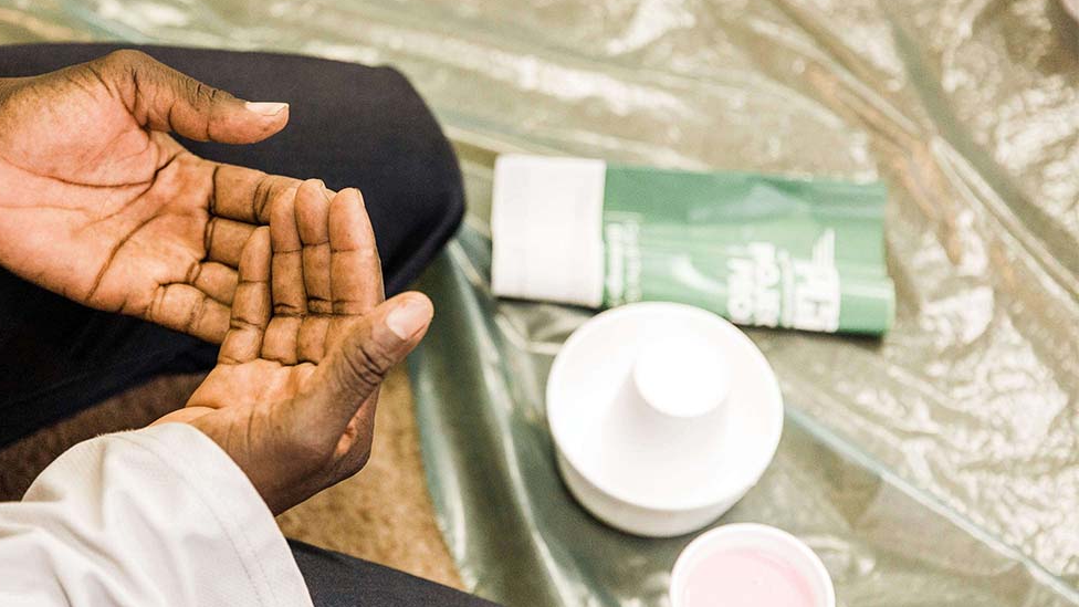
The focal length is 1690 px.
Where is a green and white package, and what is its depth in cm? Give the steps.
Location: (694, 242)
Opposite edges: (491, 219), (886, 271)
Size in the image = √((886 - 491)² + (271 - 219)²) = 398 px
Actual size ≈ 19.4 cm
Distance = focal length × actual size / size in the image = 1690 × 19.4 / 398 = 82.4 cm
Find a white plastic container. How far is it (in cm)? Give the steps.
Location: (662, 416)
Opposite edges: (551, 372), (768, 459)
Size in the image = √((768 - 551)² + (459 - 372)²) = 234 px
Actual size ≈ 10.6 cm
Distance = focal length × actual size / size in the image = 1690 × 10.6 / 234 = 76.6 cm
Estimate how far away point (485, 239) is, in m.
0.854
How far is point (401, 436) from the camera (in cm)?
82.9
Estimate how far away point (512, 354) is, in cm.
82.9
